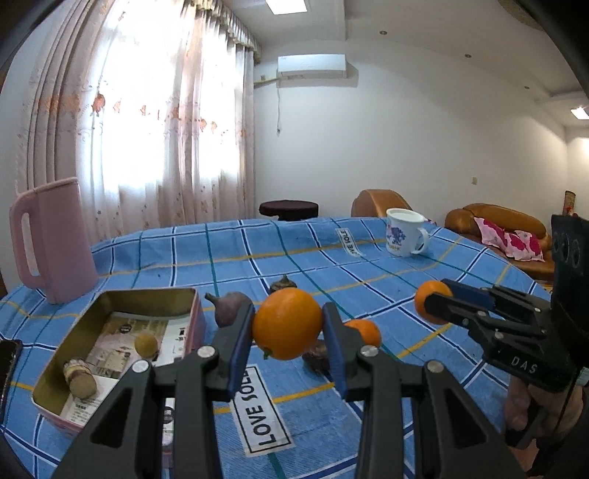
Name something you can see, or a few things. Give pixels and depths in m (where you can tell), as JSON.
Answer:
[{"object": "tin box", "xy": [74, 372]}, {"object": "orange", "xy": [287, 323], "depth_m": 0.102}]

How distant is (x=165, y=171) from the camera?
4.041 feet

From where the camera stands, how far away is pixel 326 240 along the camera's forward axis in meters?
0.509

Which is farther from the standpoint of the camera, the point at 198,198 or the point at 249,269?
the point at 198,198

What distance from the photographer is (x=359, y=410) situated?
0.483 ft

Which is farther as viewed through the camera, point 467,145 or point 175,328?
point 467,145

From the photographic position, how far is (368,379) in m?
0.067

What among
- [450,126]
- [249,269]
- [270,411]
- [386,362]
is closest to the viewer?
[386,362]

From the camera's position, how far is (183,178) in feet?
4.513

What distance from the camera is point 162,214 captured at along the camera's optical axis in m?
1.292

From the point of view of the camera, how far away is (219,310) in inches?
9.11

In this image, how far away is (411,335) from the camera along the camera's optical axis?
23.2 centimetres

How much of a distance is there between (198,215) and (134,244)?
131.3cm

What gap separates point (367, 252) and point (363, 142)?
2.269 m

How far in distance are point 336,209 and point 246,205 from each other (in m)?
1.040

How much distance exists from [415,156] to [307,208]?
150.6 cm

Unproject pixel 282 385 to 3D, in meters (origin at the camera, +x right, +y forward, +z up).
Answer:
(-0.005, 0.179, -0.121)

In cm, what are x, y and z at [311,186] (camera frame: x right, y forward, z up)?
(27.7, 256.5, 76.9)
